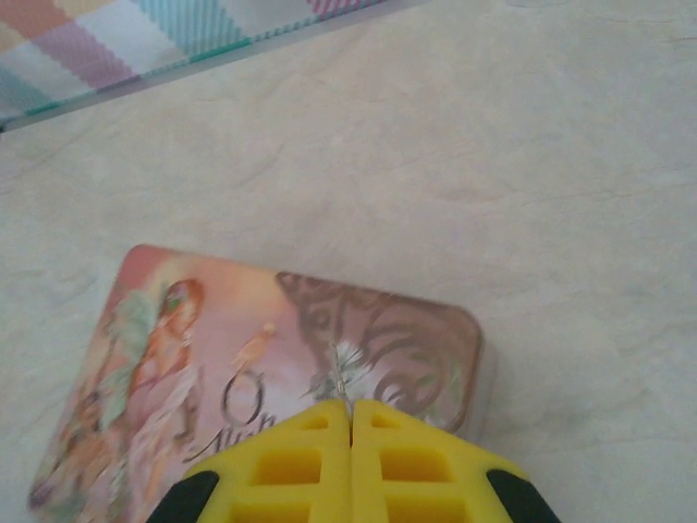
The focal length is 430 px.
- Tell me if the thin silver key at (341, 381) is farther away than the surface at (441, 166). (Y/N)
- N
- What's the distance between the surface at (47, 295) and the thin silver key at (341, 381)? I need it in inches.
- My estimate is 16.7 inches.
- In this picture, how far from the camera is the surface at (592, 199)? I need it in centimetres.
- About 25.7 centimetres from the camera.
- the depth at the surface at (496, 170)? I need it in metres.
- Roughly 0.289 metres from the viewpoint.
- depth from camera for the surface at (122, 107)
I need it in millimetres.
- I'd say 521 millimetres.
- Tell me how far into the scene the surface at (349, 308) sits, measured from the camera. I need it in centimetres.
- 20.9 centimetres, roughly.
